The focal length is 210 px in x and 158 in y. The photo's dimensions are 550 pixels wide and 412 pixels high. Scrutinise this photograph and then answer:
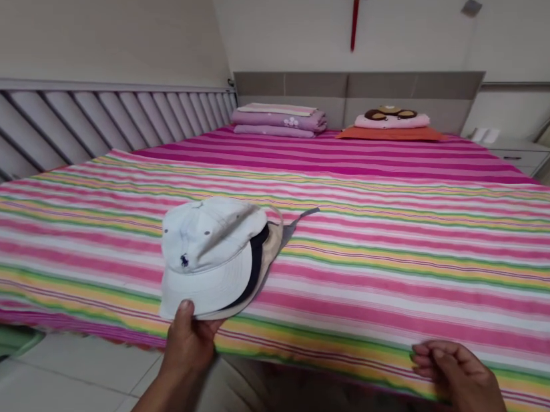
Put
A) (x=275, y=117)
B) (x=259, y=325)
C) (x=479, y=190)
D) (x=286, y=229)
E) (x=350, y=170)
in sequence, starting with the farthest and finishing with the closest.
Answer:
(x=275, y=117) → (x=350, y=170) → (x=479, y=190) → (x=286, y=229) → (x=259, y=325)

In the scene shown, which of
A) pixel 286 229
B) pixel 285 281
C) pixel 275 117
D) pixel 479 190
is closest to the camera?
pixel 285 281

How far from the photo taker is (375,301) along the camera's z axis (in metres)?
0.343

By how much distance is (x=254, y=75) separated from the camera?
5.990ft

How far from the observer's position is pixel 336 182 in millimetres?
779

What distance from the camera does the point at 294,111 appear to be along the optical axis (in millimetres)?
1504

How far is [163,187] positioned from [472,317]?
981mm

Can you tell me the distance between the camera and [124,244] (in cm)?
59.6

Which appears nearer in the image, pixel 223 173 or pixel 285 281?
pixel 285 281

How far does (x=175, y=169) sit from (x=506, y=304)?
1205 mm

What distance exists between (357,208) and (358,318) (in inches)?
14.99

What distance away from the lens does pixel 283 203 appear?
679 millimetres

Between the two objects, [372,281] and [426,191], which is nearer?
[372,281]

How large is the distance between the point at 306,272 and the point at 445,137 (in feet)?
5.335

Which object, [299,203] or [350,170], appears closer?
[299,203]

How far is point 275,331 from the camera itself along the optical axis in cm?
35.2

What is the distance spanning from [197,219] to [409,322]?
40.6 cm

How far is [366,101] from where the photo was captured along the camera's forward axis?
5.285 ft

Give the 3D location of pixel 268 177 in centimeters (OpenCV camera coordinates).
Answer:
(-1.7, -15.3, 86.7)

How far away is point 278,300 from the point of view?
0.385 meters

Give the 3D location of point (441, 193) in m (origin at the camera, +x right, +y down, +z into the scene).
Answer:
(0.581, -0.058, 0.629)

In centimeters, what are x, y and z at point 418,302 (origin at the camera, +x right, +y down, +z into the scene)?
(25.0, 22.6, 32.5)

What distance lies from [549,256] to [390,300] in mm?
419
